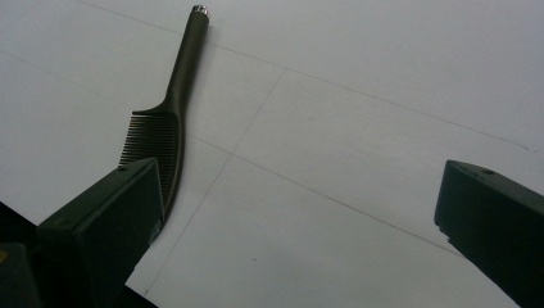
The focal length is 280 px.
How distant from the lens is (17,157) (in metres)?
0.226

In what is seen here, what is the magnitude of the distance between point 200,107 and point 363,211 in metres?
0.151

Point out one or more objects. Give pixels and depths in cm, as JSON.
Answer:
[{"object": "comb", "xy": [167, 122], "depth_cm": 21.8}]

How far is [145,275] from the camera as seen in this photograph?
0.179 metres

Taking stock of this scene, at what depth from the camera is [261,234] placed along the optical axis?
0.185m

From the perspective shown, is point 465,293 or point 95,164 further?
point 95,164

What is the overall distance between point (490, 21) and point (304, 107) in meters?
0.191

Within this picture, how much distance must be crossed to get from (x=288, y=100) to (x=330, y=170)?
0.069 m

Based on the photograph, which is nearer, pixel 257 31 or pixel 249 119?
pixel 249 119

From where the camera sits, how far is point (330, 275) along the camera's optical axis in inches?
6.72

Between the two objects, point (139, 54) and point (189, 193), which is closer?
point (189, 193)

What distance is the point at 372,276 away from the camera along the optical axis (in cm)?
16.9

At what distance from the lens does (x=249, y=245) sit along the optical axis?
182mm

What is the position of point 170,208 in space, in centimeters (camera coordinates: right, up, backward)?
(-7.1, -3.9, -19.6)

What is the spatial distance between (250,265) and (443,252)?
0.120 metres

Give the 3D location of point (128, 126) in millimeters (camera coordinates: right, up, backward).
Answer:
(-118, 23, -230)

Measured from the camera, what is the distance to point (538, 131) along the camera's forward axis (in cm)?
20.0

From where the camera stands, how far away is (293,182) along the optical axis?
0.651 ft
